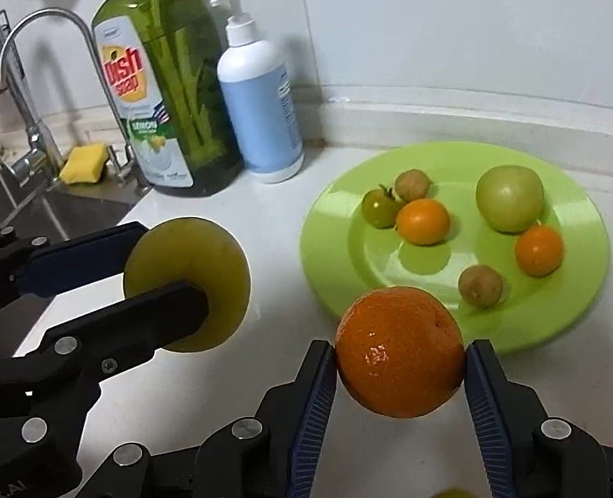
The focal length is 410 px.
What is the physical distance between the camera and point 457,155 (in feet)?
1.097

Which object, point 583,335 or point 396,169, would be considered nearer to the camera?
point 583,335

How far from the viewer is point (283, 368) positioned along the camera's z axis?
246 millimetres

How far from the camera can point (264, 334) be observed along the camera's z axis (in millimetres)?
268

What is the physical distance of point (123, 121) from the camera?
0.377 meters

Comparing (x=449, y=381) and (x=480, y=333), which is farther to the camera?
(x=480, y=333)

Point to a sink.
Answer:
(26,214)

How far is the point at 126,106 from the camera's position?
0.355 metres

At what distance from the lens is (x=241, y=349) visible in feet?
0.864

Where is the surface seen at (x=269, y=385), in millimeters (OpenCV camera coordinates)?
(-24, 81, 239)

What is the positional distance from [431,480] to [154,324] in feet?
0.491

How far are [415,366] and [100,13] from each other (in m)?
0.381

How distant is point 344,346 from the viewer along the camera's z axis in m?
0.115

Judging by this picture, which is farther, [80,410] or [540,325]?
[540,325]

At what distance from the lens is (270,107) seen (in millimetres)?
341

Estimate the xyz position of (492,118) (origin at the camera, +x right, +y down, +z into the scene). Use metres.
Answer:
(0.160, -0.117, 0.325)

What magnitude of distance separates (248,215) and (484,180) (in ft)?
0.670

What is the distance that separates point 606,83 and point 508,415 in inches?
12.89

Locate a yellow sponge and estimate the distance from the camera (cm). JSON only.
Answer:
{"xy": [83, 165], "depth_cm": 54.9}
